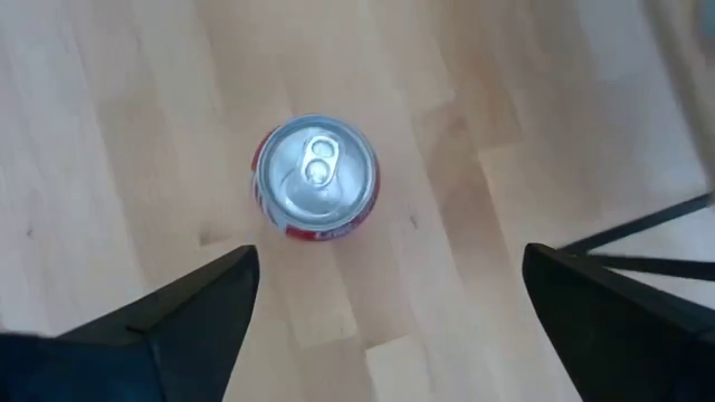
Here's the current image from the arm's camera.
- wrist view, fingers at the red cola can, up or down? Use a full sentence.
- In the wrist camera frame, the gripper points at the red cola can by going up.
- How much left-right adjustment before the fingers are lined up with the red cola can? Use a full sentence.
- The off-center distance of the red cola can from the gripper centerline is 28 mm to the left.
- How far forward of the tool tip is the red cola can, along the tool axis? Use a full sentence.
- Along the gripper's pointing direction, the red cola can lies ahead of the fingertips by 57 mm.
